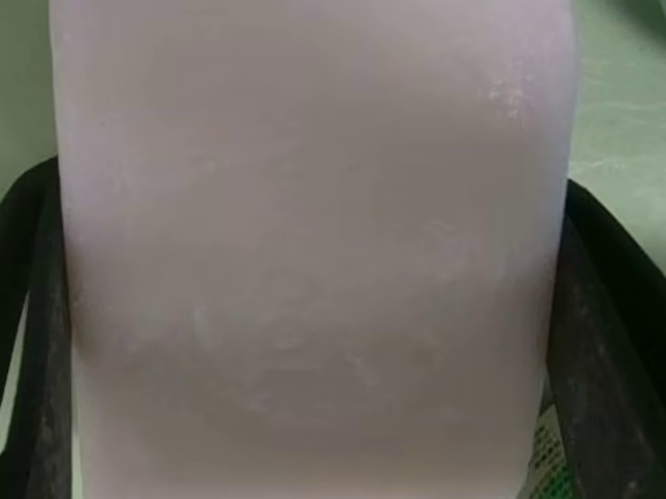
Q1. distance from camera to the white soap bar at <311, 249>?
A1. About 107 mm.

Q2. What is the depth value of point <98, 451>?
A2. Approximately 117 mm.

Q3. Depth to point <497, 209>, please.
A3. 109 mm or so.

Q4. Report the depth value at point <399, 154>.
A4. Roughly 105 mm from the viewpoint.

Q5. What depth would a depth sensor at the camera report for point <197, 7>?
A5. It's 98 mm away.

